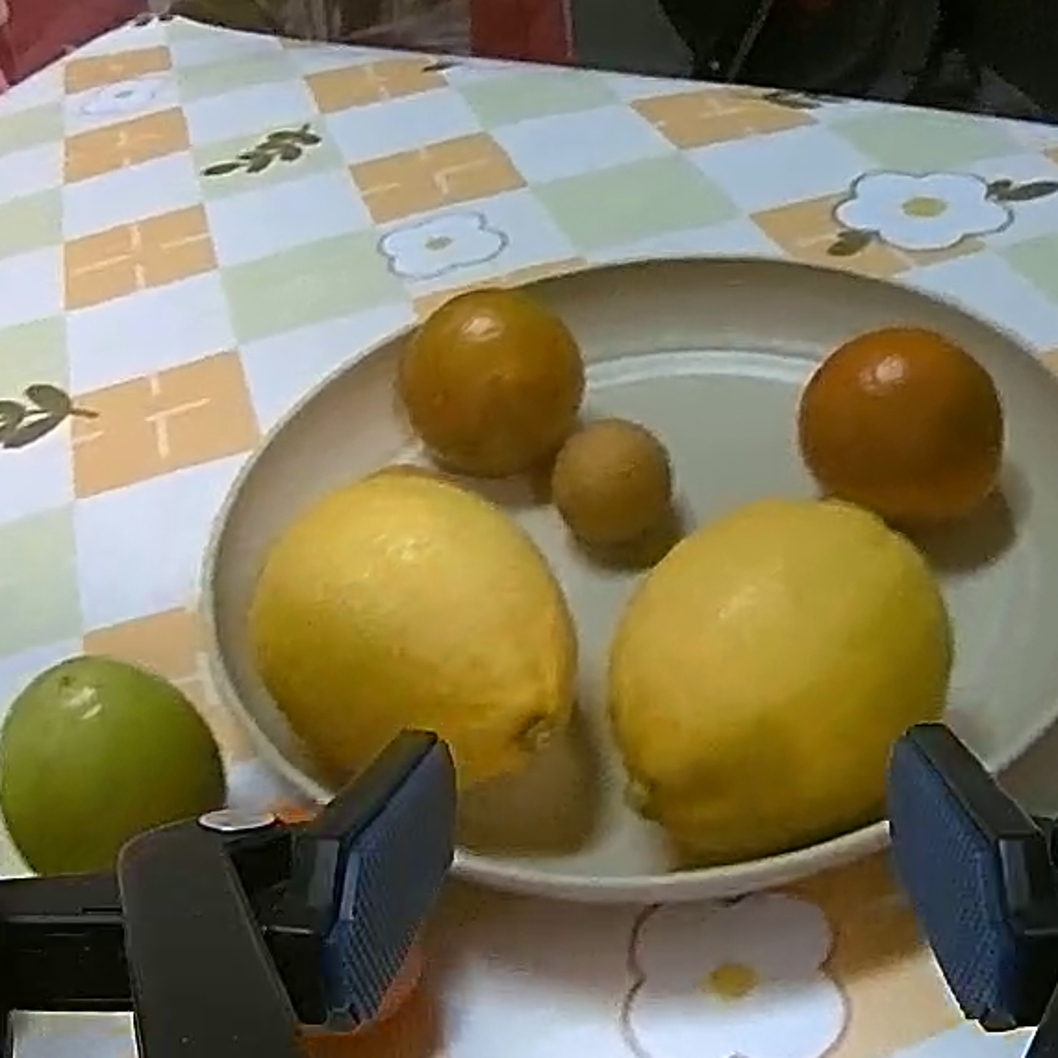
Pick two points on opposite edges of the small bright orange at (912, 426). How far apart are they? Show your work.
True span ~ 4.4 cm
Edges: (799, 426), (1001, 426)
Apparent span = 1001 - 799 = 202 px
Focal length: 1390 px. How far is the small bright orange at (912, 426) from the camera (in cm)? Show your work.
Distance = focal length * true span / apparent span = 1390 * 4.4 / 202 = 30.3 cm
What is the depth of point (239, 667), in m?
0.266
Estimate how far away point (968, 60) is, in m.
1.292
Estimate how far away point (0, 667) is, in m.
0.304
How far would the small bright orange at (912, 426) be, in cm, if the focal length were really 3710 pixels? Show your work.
Distance = focal length * true span / apparent span = 3710 * 4.4 / 202 = 80.8 cm
